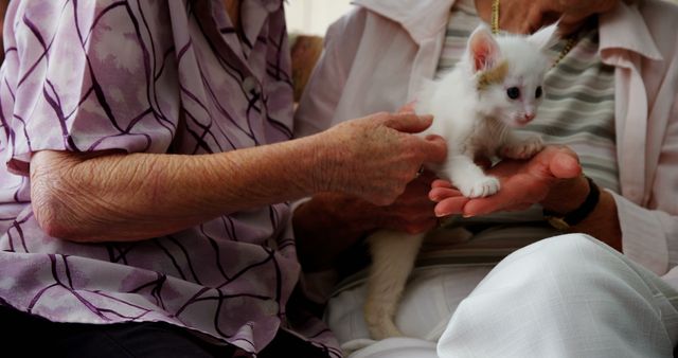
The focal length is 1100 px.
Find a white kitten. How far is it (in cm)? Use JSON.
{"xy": [468, 137], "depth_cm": 88.8}
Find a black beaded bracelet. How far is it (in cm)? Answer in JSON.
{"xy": [575, 213], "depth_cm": 95.2}
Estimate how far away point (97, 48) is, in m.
0.784
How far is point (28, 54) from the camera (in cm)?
81.5
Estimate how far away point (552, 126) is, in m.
1.010
